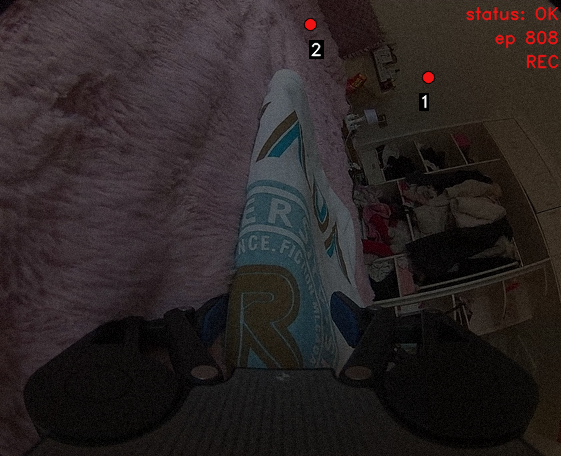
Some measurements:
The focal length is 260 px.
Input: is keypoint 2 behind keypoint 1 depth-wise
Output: Nope.
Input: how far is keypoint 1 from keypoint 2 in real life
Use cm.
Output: 147.6 centimetres.
